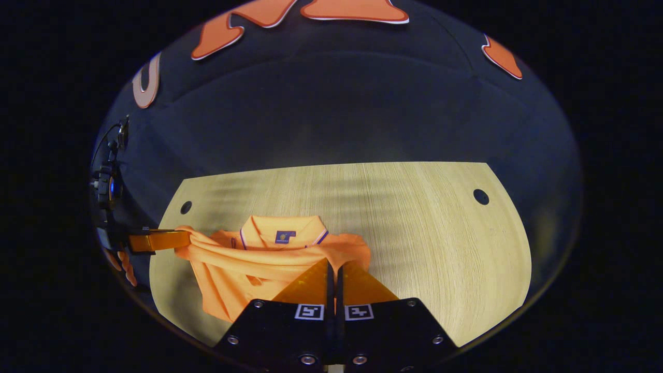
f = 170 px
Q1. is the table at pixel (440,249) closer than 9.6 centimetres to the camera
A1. no

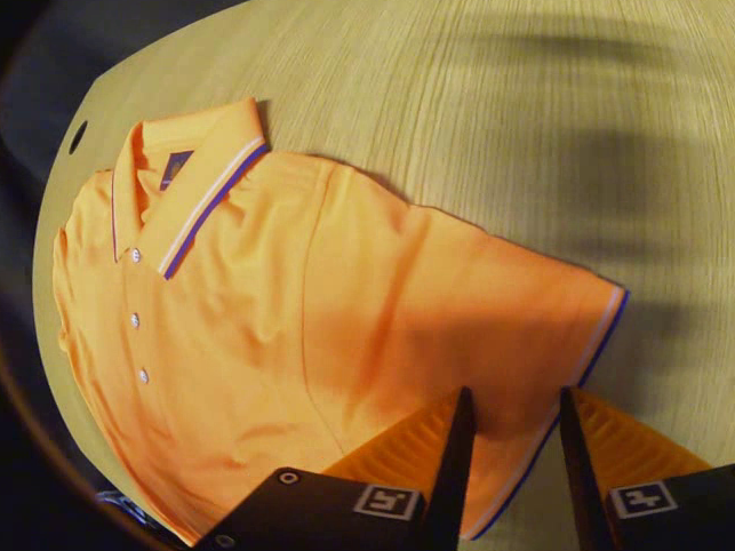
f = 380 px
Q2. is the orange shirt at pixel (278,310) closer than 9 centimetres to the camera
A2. no

